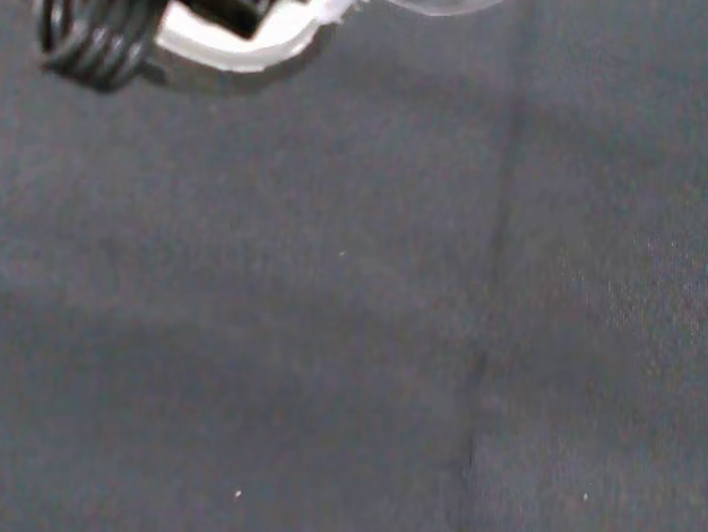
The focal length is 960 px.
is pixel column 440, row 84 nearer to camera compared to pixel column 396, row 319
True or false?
False
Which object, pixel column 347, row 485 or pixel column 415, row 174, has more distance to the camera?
Pixel column 415, row 174
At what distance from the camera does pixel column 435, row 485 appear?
19.9 centimeters
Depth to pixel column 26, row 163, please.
23.6 centimeters
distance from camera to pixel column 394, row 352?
21.7 centimeters
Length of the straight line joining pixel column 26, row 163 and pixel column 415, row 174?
9.7 centimeters
